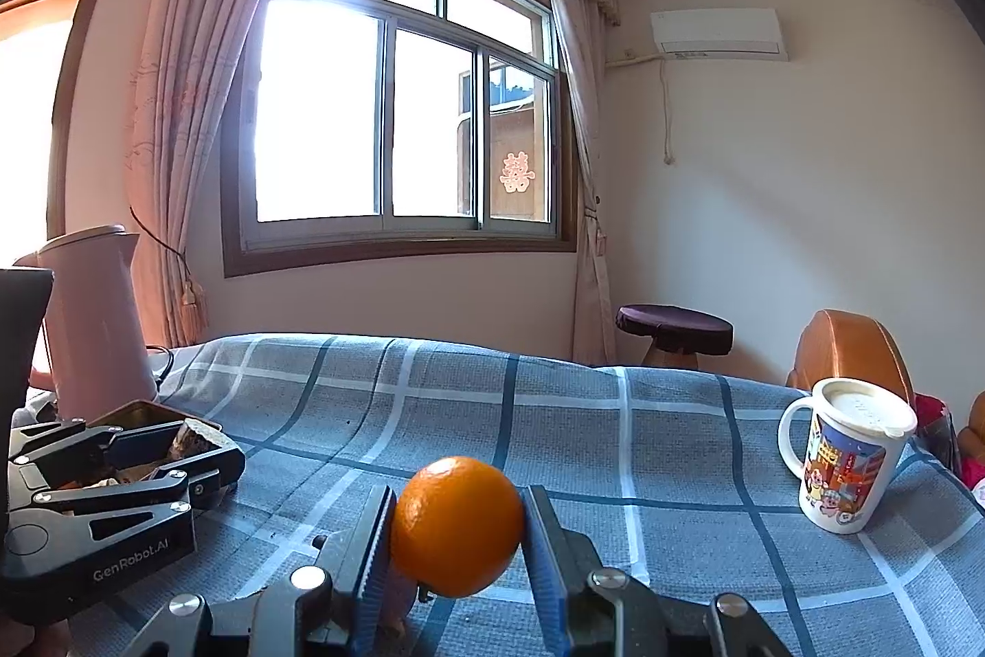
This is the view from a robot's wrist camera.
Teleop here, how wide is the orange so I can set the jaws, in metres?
0.034 m.
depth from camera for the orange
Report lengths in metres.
0.101 m.
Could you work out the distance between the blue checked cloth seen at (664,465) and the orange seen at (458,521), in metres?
0.281 m.
